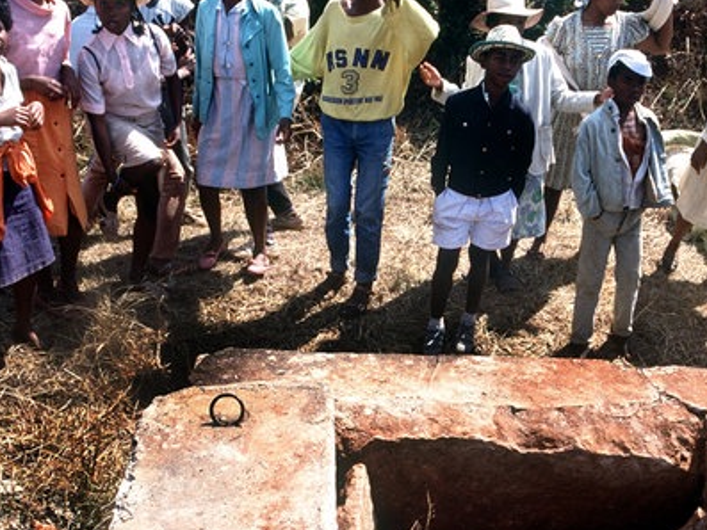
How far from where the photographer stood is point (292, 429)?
9.03 ft

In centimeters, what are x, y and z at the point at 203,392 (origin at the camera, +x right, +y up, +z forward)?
(-47, -40, 294)

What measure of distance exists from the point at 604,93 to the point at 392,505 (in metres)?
2.06

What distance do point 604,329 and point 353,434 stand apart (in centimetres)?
220

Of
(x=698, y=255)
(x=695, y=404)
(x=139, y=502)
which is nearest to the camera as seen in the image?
(x=139, y=502)

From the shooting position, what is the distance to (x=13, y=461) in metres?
3.55

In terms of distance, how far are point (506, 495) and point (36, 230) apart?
2.25m

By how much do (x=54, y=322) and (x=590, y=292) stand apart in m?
2.53

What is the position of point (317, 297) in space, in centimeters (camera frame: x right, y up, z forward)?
(-18, -17, 486)

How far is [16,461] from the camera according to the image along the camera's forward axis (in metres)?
3.58

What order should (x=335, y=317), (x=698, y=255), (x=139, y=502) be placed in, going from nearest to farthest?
(x=139, y=502)
(x=335, y=317)
(x=698, y=255)

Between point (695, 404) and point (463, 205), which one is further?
point (463, 205)

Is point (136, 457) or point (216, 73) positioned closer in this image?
point (136, 457)

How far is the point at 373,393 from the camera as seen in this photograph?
10.3 feet

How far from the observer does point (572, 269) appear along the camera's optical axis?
5297 millimetres

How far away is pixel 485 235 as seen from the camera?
4.16m

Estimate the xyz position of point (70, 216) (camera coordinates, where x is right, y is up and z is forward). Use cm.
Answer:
(-133, 23, 444)

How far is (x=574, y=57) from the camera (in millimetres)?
4749

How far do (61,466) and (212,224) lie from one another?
6.19 ft

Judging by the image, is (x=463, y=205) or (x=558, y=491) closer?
(x=558, y=491)

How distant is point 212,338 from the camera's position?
452 centimetres

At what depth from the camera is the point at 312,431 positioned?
275 cm

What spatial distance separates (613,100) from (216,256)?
7.57 feet
